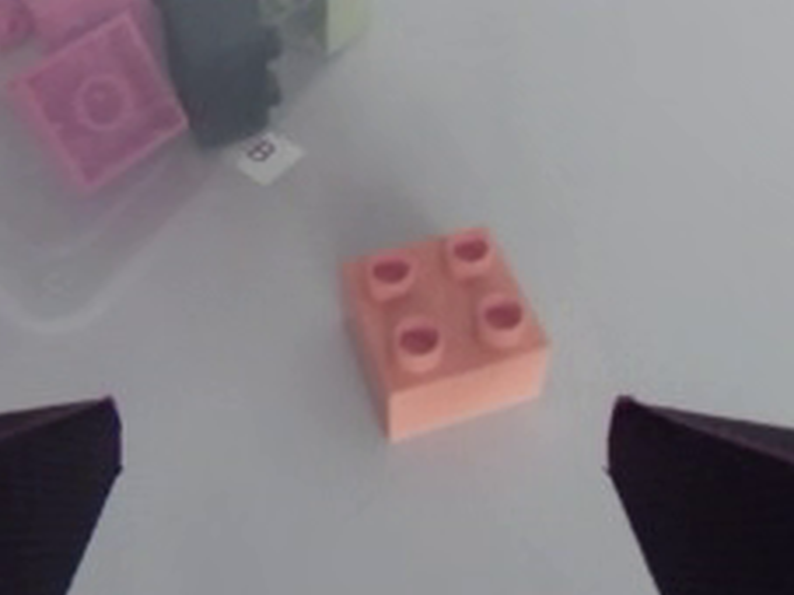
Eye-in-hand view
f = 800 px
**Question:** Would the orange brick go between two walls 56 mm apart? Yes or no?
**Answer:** yes

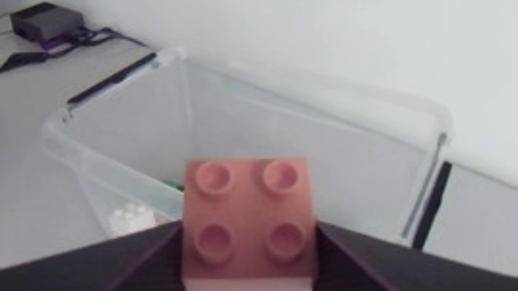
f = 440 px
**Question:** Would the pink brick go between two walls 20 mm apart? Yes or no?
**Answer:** no

